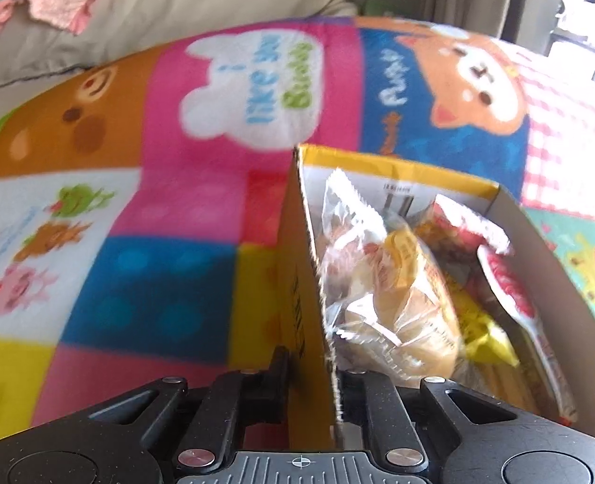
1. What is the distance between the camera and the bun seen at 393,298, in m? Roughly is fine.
0.11 m
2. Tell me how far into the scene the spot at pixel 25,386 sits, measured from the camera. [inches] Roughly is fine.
5 in
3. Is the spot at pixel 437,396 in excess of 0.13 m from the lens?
Nope
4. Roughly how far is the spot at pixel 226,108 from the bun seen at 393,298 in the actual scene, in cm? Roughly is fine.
25 cm
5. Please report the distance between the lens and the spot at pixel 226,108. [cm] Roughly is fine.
30 cm
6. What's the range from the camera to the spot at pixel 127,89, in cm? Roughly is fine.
28 cm
